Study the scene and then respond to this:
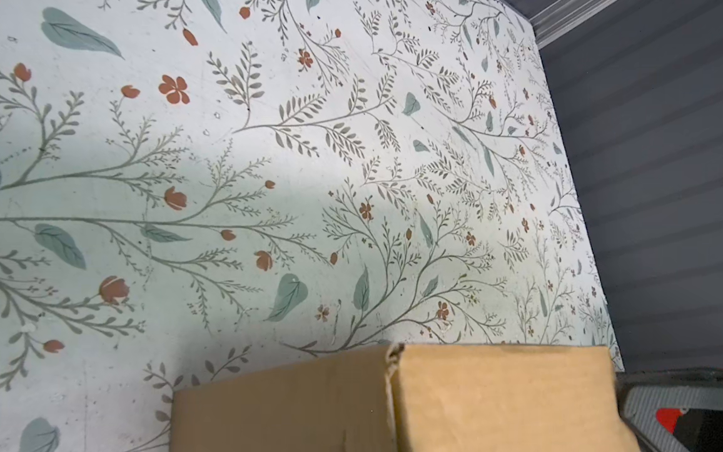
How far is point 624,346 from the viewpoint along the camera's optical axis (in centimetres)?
66.5

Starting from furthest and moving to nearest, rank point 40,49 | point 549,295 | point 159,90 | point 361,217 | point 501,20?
point 501,20 → point 549,295 → point 361,217 → point 159,90 → point 40,49

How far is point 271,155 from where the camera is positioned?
28.3 centimetres

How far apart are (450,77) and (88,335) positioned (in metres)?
0.40

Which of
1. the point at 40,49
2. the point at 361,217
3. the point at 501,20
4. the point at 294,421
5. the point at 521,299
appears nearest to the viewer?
the point at 294,421

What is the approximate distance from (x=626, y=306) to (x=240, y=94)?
681mm

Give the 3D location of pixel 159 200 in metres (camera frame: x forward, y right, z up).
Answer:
(0.229, -0.102, 0.011)

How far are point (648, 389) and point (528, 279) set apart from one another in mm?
313

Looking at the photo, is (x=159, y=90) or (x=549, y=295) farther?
(x=549, y=295)

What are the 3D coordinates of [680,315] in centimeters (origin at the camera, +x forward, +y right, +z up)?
(60.7, 50.3, -13.1)

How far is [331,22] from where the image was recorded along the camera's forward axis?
0.36 m

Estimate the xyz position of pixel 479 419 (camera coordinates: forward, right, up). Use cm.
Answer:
(10.7, 3.2, -4.9)

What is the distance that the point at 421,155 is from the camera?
394 mm

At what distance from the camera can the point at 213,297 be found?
0.23m

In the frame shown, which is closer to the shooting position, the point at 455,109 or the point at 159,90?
the point at 159,90

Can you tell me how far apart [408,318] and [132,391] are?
190 millimetres

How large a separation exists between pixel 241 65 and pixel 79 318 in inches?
6.69

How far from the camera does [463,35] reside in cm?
52.2

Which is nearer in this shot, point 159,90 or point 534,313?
point 159,90

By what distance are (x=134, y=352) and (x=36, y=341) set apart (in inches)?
1.39

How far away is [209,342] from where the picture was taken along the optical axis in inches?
8.80

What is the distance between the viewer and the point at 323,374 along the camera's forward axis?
11.4cm

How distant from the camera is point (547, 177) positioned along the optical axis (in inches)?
23.00
